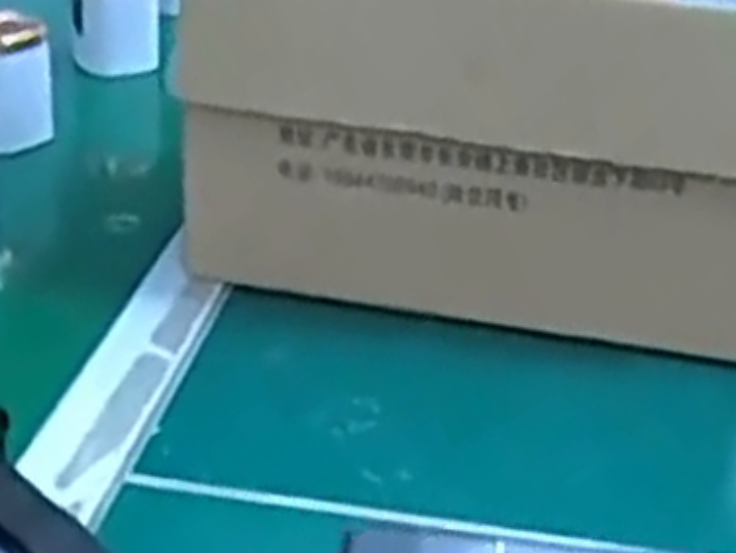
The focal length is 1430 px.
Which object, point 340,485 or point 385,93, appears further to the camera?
point 385,93

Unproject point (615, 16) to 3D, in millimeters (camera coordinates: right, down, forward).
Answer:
(110, -116, 631)

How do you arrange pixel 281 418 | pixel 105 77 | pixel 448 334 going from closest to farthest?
pixel 281 418, pixel 448 334, pixel 105 77

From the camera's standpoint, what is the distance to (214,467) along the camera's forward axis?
1.983 ft

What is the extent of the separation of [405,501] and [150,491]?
107mm

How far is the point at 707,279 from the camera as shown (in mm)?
675

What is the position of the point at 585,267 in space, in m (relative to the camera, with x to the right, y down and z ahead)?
(0.105, -0.004, 0.688)

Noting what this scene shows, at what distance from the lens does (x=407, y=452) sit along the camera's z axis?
24.77 inches

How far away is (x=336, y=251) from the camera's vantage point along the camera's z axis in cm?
71.8

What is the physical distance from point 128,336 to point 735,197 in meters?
0.293

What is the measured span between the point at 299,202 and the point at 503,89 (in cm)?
12.3

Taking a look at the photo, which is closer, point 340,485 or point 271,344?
point 340,485

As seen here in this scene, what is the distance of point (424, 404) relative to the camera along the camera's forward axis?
658mm

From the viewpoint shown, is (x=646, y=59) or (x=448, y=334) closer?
(x=646, y=59)

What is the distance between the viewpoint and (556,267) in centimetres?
69.2

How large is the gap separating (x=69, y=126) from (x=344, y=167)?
0.396m

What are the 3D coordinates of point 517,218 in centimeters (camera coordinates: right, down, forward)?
(7.2, -2.8, 68.9)

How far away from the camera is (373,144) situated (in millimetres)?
692

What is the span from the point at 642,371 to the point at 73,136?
1.691 feet

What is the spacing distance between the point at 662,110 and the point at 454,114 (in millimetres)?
96

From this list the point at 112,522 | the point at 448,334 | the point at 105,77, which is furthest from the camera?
the point at 105,77

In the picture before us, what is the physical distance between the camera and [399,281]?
0.718 metres

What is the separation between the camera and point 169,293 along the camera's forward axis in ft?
2.393
